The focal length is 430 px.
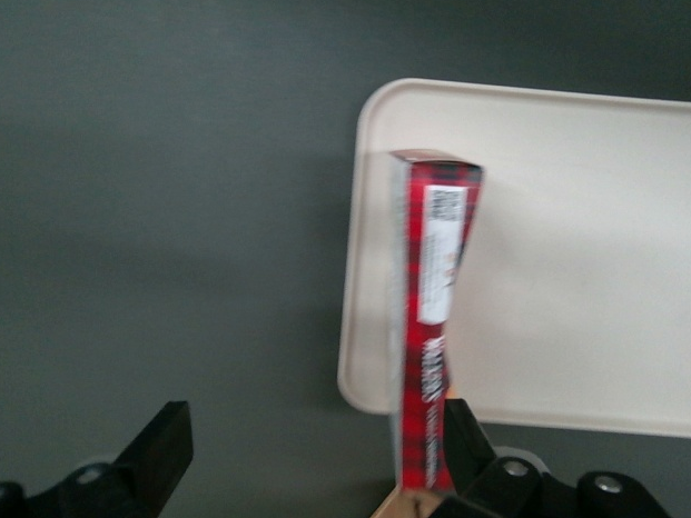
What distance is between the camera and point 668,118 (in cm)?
30.1

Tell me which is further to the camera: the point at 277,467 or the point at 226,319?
the point at 277,467

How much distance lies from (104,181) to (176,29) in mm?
123

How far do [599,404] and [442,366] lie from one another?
212mm

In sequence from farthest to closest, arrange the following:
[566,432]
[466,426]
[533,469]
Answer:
[566,432]
[466,426]
[533,469]

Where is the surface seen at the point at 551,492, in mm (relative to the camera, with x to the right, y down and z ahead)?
(48, 55, 99)

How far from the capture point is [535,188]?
12.46 inches

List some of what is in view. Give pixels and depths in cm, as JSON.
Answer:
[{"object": "red cookie box", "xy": [430, 326], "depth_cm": 23.5}, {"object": "tray", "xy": [565, 248], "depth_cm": 32.9}]

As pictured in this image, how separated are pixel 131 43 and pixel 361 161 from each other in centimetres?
17.7

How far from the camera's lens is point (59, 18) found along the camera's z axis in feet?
0.96

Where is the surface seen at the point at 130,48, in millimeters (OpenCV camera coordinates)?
(-148, -146, 298)

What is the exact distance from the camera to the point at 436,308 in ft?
0.76

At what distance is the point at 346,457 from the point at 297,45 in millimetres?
346

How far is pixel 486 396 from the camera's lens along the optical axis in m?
0.37

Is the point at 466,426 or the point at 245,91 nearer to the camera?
the point at 466,426

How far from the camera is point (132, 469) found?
111 mm

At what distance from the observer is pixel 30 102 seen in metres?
0.31

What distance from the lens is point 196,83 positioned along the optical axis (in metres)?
0.30
